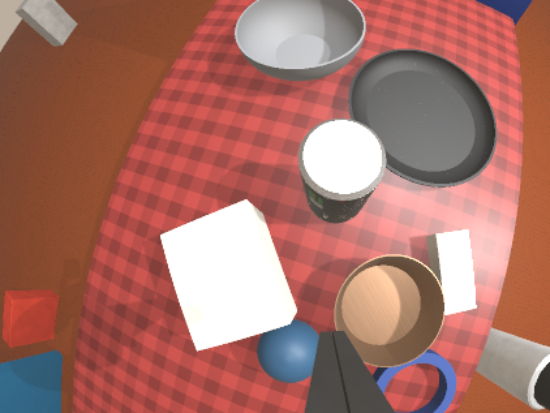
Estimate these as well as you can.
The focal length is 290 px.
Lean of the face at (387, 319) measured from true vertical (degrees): 90°
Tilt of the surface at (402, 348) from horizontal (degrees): 76°
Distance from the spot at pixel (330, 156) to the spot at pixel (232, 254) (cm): 11.9 centimetres
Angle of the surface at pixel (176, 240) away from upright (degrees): 90°
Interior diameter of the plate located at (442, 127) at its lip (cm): 19.3 centimetres
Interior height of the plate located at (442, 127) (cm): 2.0 centimetres
